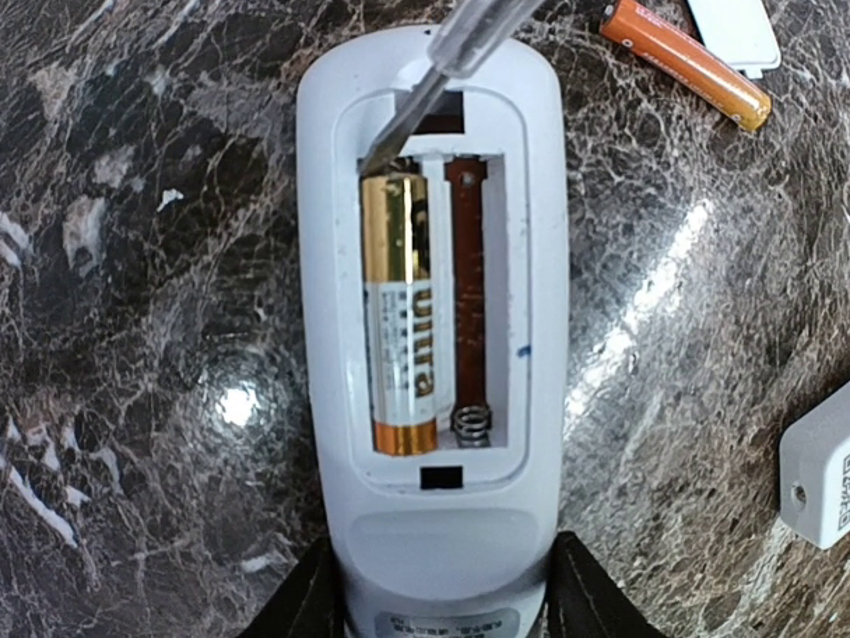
Question: Viewed from the camera, which direction does the gold-and-white battery at x=393, y=197 move if it trades places with the orange battery at x=632, y=25: left or right? Answer in JSON.
Answer: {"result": "right"}

Question: To push the spring away from the orange battery at x=632, y=25, which side of the spring does my hand go on, left or right, from the camera's view? Answer in JSON.
Answer: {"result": "right"}

